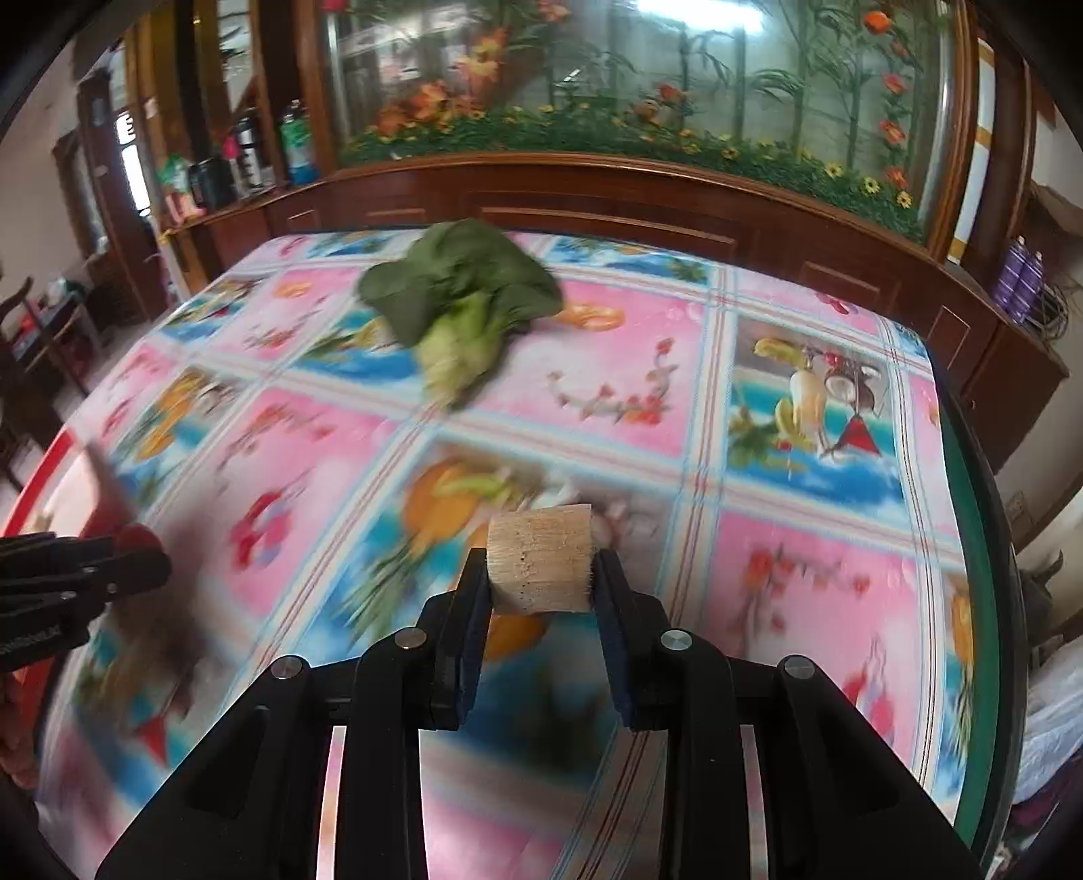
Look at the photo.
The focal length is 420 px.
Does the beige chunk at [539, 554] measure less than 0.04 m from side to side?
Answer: yep
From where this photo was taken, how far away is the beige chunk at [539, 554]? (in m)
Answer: 0.103 m
